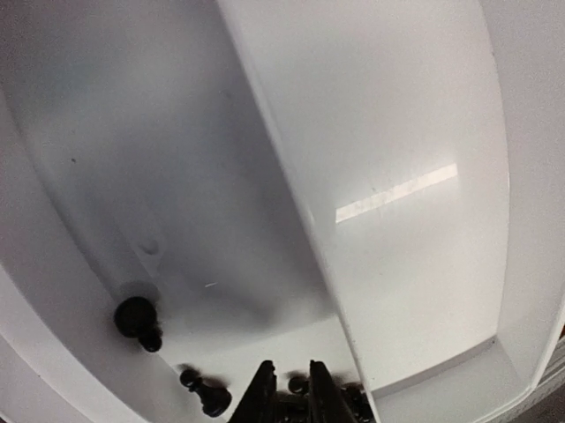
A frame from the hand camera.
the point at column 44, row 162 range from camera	73 mm
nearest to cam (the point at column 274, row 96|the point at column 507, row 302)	The point at column 274, row 96
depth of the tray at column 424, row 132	81 mm
